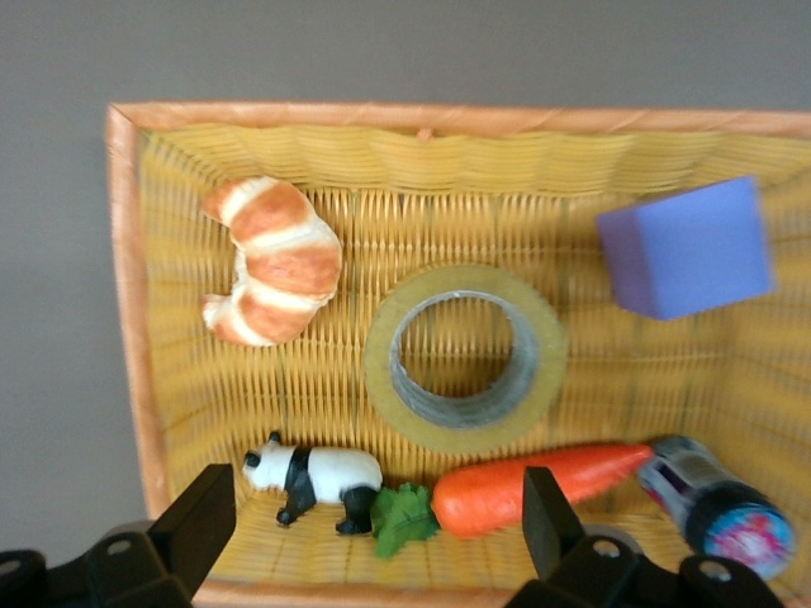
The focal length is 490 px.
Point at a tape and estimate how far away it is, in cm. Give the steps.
Position in the image: (483, 421)
Edges: (364, 359), (565, 359)
Size in pixels = 565 - 364 = 201 px
Actual size ≈ 11.4 cm
Distance from the camera = focal length * actual size / size in pixels = 490 * 11.4 / 201 = 27.8 cm
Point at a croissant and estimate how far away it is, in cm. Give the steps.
Position in the image: (288, 250)
Edges: (271, 177), (273, 344)
Size in pixels = sqrt((273 - 271)^2 + (344 - 177)^2) = 167 px
Actual size ≈ 9.7 cm
Distance from the camera = focal length * actual size / size in pixels = 490 * 9.7 / 167 = 28.5 cm
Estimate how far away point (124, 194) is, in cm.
25.6
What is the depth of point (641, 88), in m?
0.297
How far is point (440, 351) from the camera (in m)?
0.325
